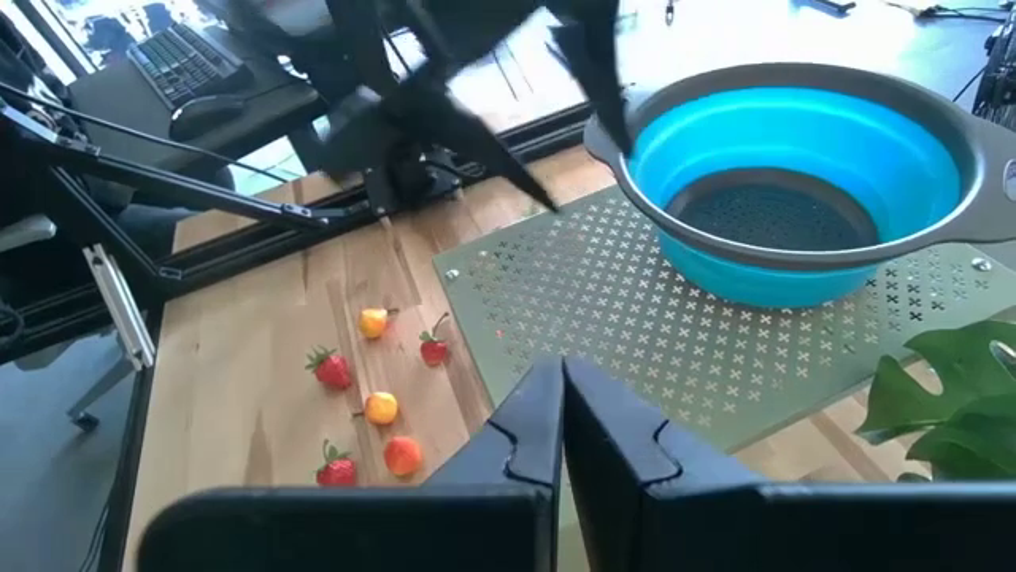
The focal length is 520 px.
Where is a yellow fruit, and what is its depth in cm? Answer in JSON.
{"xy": [383, 405], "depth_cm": 47.7}
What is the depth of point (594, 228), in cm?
39.2
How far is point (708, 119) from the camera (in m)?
0.370
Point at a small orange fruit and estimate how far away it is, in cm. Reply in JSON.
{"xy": [404, 455], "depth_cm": 44.1}
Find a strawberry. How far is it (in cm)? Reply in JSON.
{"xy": [329, 366], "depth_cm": 51.4}
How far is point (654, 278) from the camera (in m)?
0.346
